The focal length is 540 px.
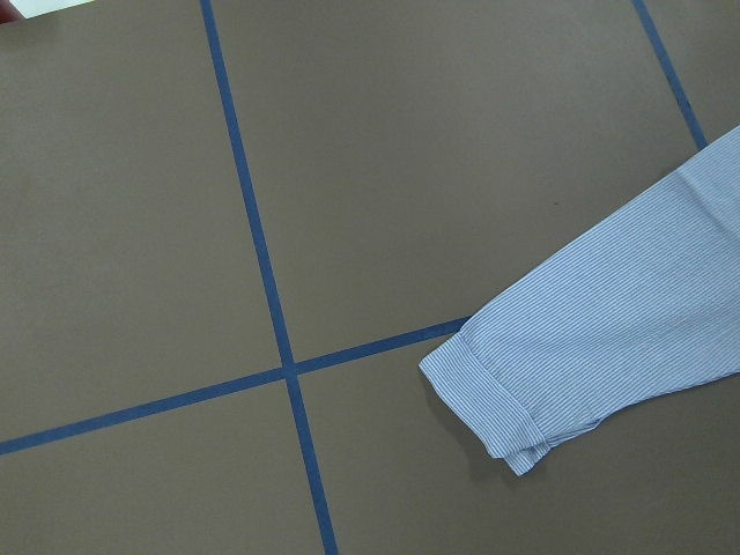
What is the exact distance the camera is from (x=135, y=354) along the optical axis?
0.447 metres

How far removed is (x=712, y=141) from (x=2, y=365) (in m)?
0.644

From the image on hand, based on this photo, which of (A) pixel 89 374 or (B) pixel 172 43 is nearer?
(A) pixel 89 374

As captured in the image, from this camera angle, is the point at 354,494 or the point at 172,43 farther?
the point at 172,43

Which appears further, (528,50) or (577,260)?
(528,50)

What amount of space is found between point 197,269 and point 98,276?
0.279 feet

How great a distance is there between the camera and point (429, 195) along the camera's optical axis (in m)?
0.472

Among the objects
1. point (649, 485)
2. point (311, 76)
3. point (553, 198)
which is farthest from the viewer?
point (311, 76)

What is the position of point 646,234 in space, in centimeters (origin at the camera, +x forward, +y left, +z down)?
(46.1, -23.7, -4.0)

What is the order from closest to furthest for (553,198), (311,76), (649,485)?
(649,485) < (553,198) < (311,76)

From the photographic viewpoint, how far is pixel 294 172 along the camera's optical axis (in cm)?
48.0

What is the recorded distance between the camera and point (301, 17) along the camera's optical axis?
0.514 m

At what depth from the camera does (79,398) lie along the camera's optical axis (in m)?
0.441

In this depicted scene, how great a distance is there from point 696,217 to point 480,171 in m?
0.189

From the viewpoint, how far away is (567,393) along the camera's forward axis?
0.426 m

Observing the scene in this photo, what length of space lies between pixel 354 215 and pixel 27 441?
32.6cm

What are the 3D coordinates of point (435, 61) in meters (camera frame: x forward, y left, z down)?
(0.501, -0.060, -0.204)

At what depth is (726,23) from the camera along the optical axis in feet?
1.649

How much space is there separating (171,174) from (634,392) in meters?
0.434

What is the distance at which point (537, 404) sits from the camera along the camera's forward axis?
0.422 m

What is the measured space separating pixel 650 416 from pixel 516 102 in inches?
11.52

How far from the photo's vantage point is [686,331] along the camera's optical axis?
44.4cm

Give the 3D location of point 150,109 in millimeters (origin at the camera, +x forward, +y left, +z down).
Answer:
(496, 203, -158)
